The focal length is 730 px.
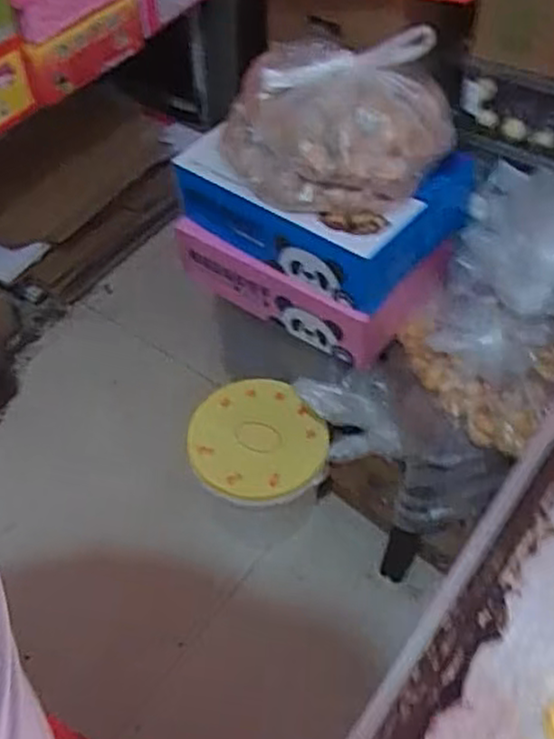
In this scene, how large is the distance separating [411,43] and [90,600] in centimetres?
126.2

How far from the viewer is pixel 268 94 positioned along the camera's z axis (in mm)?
1020

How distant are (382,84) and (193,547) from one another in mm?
1020

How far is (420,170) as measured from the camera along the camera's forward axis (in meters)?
1.012

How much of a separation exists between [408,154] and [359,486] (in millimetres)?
627

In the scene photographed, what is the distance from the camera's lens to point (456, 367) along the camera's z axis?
1.121m

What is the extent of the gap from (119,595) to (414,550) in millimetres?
652

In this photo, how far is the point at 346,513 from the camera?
1.476 m

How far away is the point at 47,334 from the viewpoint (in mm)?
1826

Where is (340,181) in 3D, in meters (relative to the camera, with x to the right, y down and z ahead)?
(0.086, -0.256, 1.001)

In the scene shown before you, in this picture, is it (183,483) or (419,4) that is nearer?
(419,4)

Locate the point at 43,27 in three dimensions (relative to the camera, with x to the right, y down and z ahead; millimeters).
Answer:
(-440, -643, 1365)

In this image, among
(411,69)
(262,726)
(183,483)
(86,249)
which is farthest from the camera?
(86,249)

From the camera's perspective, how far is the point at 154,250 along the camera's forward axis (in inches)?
73.34

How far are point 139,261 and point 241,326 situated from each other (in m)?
0.330

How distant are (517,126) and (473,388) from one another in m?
0.390

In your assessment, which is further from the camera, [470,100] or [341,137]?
[470,100]

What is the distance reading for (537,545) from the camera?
634mm

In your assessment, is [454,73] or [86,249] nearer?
[454,73]

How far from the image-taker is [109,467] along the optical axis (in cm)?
169.3

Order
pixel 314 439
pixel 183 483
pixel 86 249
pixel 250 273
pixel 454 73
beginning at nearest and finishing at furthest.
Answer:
pixel 454 73 < pixel 250 273 < pixel 314 439 < pixel 183 483 < pixel 86 249

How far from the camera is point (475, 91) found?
3.565ft

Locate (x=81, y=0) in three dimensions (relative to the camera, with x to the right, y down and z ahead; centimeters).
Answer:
(-37.7, -70.7, 139.3)
